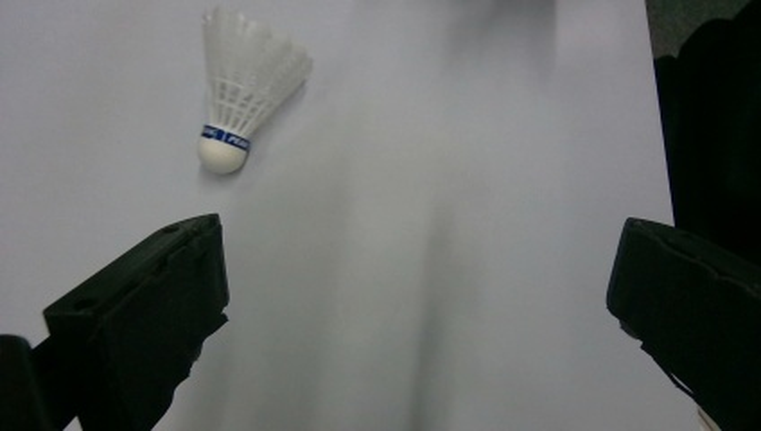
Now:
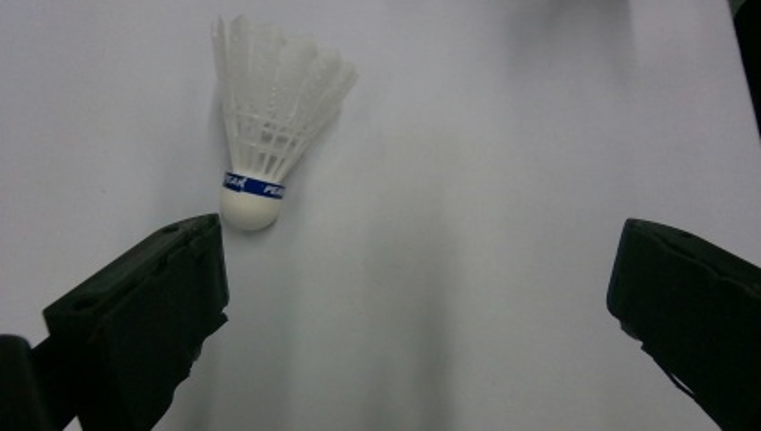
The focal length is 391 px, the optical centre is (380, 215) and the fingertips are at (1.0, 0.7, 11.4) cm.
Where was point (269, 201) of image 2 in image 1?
[237, 150]
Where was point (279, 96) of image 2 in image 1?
[242, 66]
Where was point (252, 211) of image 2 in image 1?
[223, 157]
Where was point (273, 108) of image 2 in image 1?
[238, 76]
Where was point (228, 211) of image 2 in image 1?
[204, 155]
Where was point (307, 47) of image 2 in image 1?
[264, 29]
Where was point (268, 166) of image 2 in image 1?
[235, 121]
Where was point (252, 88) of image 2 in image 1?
[223, 60]
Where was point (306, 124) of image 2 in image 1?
[265, 91]
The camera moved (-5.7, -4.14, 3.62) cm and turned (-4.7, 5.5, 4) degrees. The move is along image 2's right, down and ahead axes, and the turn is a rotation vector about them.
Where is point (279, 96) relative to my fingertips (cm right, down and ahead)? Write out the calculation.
In image 1: (242, 66)
Lens distortion: small
With the camera's turn undone = (242, 66) rotated by (4.7, -5.5, -4) degrees = (180, 33)
Shift in x = 180 - 279 = -99 px
Pixels from centre = 180 - 380 = -200 px
Depth = (focal length × move right - pixels from centre × move ahead) / shift = (391 × (-5.7) - (-200) × 3.62) / (-99) = (-2228.7 - (-724)) / (-99) = -1504.7 / (-99) = 15.2 cm
Right of the camera = (x - centre x) × depth / focal length = (279 - 380) × 15.2 / 391 = -3.9 cm
Down from the camera = (y - centre y) × depth / focal length = (96 - 215) × 15.2 / 391 = -4.6 cm
From the fingertips = (right, down, depth) - fingertips = (-3.9, -4.6, 15.2) - (1.0, 0.7, 11.4) = (-4.9, -5.3, 3.8) cm
Is that point where the fingertips would close? no
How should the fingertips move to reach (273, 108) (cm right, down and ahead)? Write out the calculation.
In image 1: (238, 76)
Lens distortion: small
With the camera's turn undone = (238, 76) rotated by (4.7, -5.5, -4) degrees = (177, 44)
Shift in x = 177 - 273 = -96 px
Pixels from centre = 177 - 380 = -203 px
Depth = (focal length × move right - pixels from centre × move ahead) / shift = (391 × (-5.7) - (-203) × 3.62) / (-96) = (-2228.7 - (-734.86)) / (-96) = -1493.84 / (-96) = 15.6 cm
Right of the camera = (x - centre x) × depth / focal length = (273 - 380) × 15.6 / 391 = -4.3 cm
Down from the camera = (y - centre y) × depth / focal length = (108 - 215) × 15.6 / 391 = -4.3 cm
From the fingertips = (right, down, depth) - fingertips = (-4.3, -4.3, 15.6) - (1.0, 0.7, 11.4) = (-5.3, -5.0, 4.2) cm
Is that point where the fingertips would close? no
